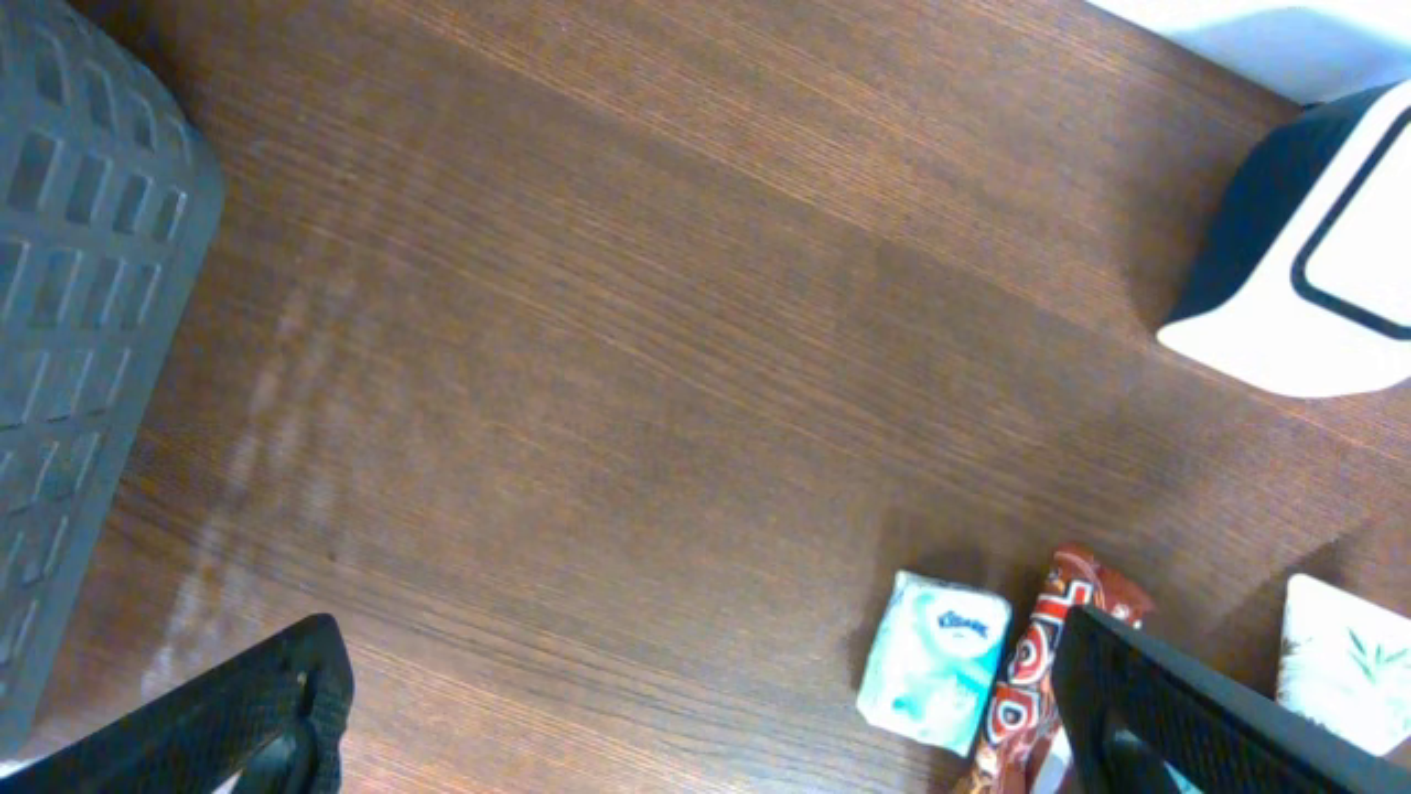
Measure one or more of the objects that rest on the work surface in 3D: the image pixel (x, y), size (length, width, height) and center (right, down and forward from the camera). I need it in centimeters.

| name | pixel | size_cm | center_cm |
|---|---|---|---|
| white and blue packet | [938, 647] | [7.6, 5.5, 3.3] | [10.7, 12.5, 34.6] |

